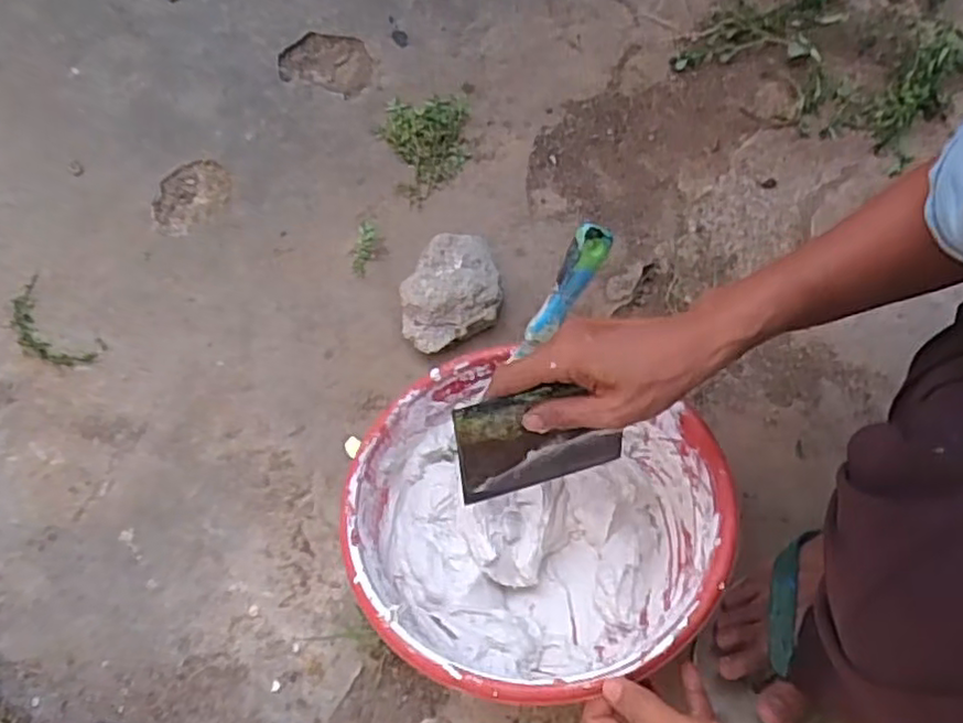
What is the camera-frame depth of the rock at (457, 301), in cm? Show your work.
Edge pixels: (441, 233), (441, 351)
Actual size across the view ≈ 10.7 cm
Size in the image = 351 − 233 = 118 px
Focal length ≈ 700 px
Distance from the camera = focal length × actual size ÷ size in the image = 700 × 10.7 ÷ 118 = 63.5 cm
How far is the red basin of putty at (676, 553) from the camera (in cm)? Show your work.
Edge pixels: (339, 525), (738, 525)
Actual size across the view ≈ 28.1 cm
Size in the image = 738 − 339 = 399 px
Distance from the camera = focal length × actual size ÷ size in the image = 700 × 28.1 ÷ 399 = 49.3 cm
